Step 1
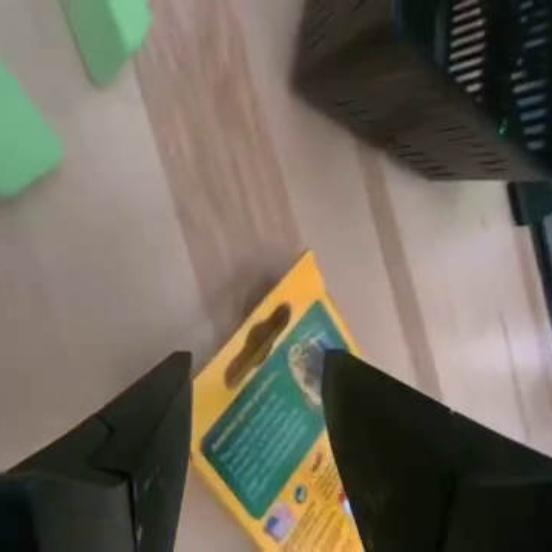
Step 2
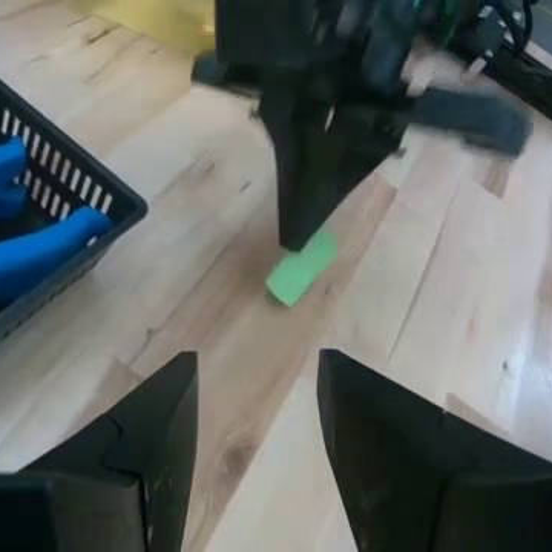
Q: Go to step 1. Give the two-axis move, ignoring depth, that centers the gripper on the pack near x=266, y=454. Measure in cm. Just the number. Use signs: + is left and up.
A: [-0.4, -4.0]
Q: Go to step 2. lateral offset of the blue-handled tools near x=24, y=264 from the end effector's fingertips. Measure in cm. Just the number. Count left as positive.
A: +9.2
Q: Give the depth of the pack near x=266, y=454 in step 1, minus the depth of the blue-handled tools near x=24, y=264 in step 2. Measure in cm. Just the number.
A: -6.7
